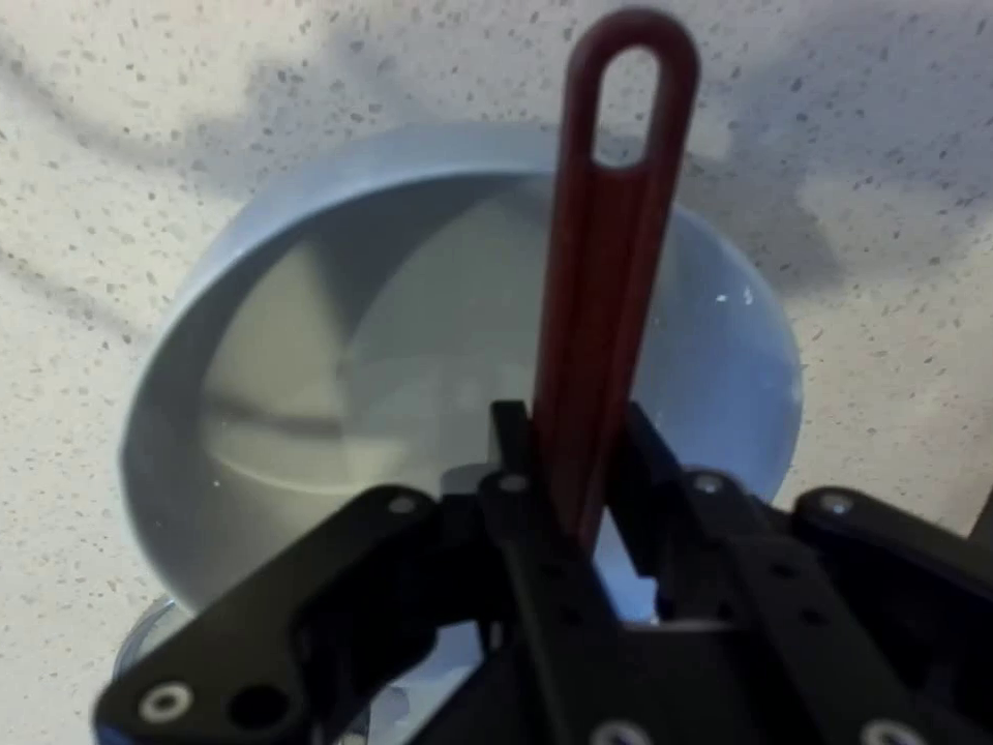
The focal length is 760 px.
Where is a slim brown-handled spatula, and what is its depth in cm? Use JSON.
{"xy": [603, 290], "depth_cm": 13.7}
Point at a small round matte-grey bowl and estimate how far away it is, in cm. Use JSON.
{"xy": [420, 332], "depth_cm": 24.5}
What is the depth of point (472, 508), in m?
0.130
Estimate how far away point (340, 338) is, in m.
0.241
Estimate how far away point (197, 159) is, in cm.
20.6
